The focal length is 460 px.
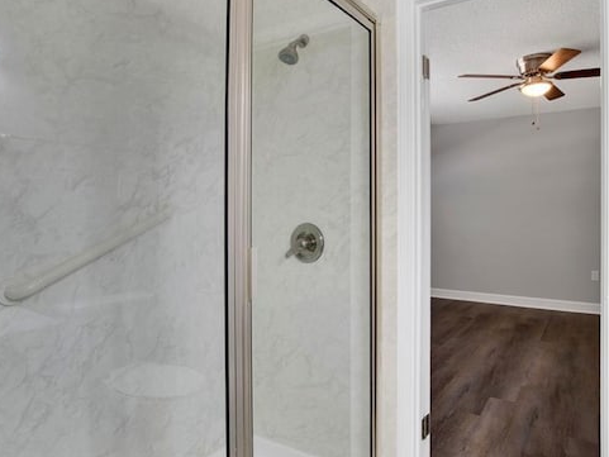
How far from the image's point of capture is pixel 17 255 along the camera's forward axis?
149 centimetres

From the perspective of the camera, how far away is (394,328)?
1.80 meters

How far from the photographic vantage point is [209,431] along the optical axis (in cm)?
184

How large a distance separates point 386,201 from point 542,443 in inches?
63.7

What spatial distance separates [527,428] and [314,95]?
2.17 m

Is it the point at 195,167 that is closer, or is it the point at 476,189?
the point at 195,167

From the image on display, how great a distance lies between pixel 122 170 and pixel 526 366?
10.6 feet

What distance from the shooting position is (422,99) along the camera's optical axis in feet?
5.79

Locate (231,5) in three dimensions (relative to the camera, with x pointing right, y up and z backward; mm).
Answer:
(-206, 622, -1262)

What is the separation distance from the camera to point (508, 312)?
529 centimetres

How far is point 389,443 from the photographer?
1814 mm

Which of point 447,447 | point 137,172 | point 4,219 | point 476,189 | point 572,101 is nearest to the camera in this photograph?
point 4,219

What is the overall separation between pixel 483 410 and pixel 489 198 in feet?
11.6

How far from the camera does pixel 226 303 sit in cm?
127

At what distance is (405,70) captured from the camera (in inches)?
68.6

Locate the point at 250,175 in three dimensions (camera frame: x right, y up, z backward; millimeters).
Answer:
(-155, 151, -1291)

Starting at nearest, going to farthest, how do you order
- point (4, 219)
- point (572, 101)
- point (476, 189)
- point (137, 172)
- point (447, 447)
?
point (4, 219) < point (137, 172) < point (447, 447) < point (572, 101) < point (476, 189)

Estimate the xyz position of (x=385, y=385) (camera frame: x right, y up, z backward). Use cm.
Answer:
(32, -62, -182)

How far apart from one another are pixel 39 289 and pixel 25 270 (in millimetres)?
77

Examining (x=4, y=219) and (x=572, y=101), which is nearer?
(x=4, y=219)

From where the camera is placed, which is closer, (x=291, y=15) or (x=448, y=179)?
(x=291, y=15)

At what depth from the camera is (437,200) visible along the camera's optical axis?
6.14 m

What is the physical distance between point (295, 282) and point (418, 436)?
2.55 ft
